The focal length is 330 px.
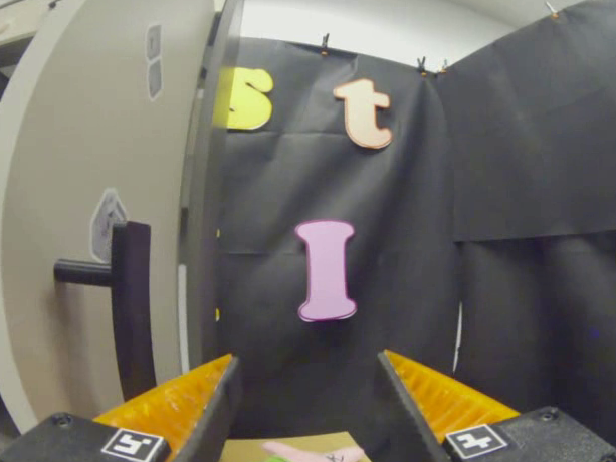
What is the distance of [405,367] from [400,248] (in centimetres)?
81.2

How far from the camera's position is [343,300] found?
0.842 metres

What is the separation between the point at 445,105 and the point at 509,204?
0.464 metres

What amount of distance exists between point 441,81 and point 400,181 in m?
0.490

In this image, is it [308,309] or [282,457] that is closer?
[282,457]

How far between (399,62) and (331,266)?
0.874 metres

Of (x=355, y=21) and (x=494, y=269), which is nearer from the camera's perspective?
(x=494, y=269)

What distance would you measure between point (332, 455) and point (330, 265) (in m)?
0.550

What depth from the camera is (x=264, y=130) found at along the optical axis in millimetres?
874

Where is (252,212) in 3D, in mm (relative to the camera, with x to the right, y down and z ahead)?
(-145, -56, 837)

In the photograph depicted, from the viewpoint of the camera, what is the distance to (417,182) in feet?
3.097

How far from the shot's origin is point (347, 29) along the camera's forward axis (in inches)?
38.70

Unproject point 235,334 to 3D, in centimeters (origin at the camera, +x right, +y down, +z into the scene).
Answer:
(-18.9, 31.1, 79.3)

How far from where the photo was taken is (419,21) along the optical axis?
1.046m

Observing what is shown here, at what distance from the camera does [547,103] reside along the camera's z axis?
59.9 centimetres

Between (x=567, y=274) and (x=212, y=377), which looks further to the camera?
(x=567, y=274)

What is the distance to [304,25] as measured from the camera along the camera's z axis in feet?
3.132

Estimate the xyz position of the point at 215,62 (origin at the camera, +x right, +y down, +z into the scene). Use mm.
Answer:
(-103, -218, 309)

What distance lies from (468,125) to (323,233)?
2.005ft

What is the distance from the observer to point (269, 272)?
0.826 m

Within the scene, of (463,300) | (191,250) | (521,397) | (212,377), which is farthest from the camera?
(463,300)

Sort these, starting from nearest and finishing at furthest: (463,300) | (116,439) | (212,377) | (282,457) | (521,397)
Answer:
(116,439) < (212,377) < (282,457) < (521,397) < (463,300)

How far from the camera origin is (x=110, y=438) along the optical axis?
5.8cm
